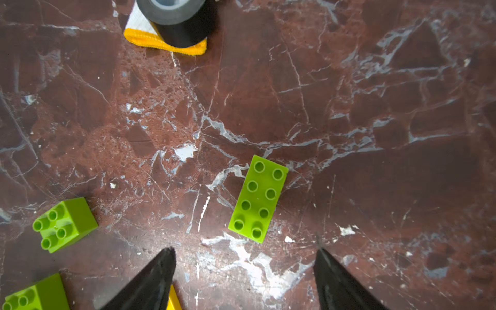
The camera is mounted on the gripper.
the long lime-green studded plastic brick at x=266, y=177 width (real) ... 3.2 cm
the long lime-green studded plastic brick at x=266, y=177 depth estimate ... 14.8 cm
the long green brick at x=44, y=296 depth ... 15.5 cm
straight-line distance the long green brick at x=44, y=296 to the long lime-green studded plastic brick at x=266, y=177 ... 22.2 cm
